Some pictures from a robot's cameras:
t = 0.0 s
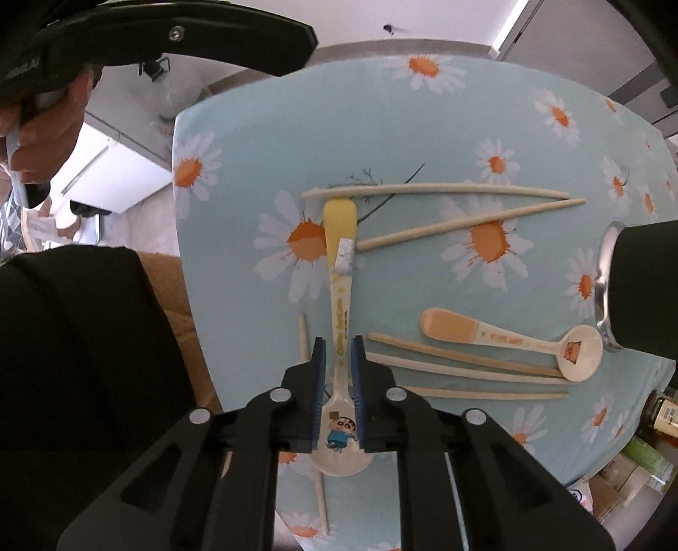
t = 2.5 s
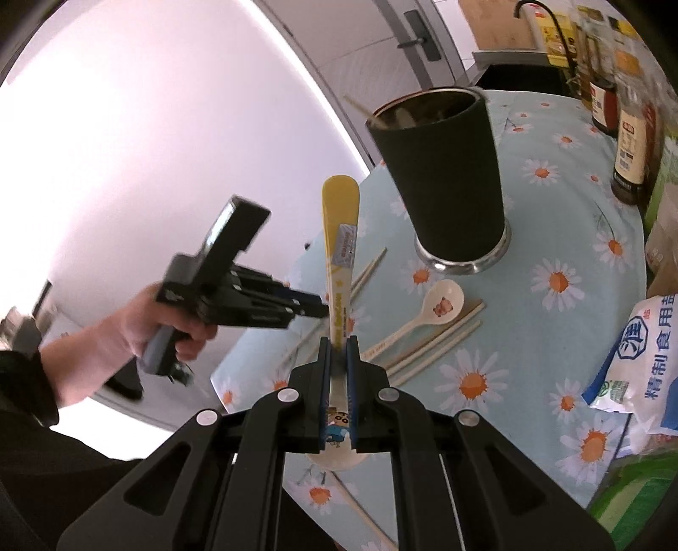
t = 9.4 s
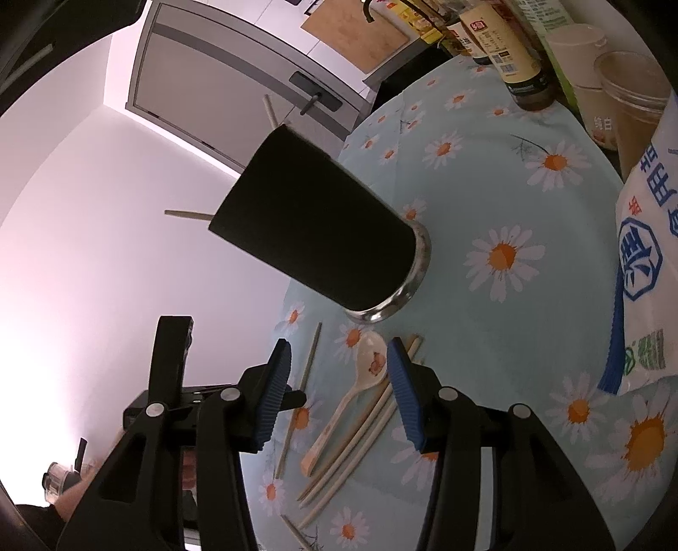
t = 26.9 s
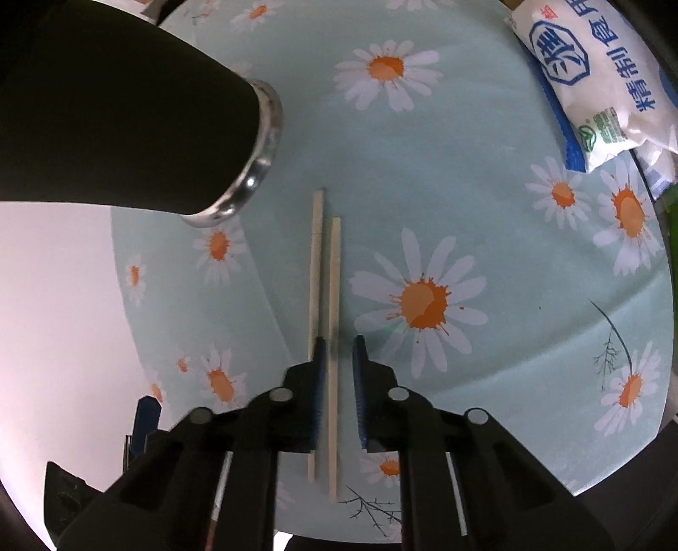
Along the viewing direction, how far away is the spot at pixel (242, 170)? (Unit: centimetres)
Approximately 13.8 centimeters
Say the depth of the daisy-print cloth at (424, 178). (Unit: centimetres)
Approximately 11.0 centimeters
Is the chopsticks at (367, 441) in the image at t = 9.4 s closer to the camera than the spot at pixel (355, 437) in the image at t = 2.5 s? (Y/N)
N
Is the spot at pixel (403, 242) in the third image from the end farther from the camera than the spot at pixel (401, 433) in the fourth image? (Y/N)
Y
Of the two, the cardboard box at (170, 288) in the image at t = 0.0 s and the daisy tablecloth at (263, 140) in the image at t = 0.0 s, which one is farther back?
The cardboard box
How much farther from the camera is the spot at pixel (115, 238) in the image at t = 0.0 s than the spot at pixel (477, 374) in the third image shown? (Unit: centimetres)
95.0 centimeters
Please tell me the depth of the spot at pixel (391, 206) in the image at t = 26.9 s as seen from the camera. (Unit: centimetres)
Approximately 11.8 centimeters
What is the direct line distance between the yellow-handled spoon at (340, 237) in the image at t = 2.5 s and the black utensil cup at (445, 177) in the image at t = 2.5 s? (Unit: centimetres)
Approximately 12.0 centimeters
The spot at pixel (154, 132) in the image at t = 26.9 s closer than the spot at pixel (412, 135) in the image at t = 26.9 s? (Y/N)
Y
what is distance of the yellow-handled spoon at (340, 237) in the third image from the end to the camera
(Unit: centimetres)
Approximately 11.2 centimeters
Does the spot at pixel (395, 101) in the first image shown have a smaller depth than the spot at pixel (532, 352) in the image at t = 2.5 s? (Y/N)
Y
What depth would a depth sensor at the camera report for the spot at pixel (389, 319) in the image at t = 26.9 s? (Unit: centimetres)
Approximately 12.2 centimeters
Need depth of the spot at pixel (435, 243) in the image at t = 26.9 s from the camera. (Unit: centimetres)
Approximately 11.1 centimeters
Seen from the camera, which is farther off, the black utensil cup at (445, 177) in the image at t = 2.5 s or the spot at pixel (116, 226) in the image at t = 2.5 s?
The spot at pixel (116, 226) in the image at t = 2.5 s
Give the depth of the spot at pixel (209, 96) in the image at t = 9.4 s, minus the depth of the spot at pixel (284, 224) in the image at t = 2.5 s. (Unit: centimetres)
-53.6 centimeters
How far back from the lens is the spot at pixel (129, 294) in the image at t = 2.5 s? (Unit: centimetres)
Approximately 104.9 centimeters
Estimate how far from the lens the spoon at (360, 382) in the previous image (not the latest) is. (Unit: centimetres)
Approximately 20.8 centimeters
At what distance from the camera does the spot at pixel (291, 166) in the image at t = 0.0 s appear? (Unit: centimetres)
Approximately 13.8 centimeters
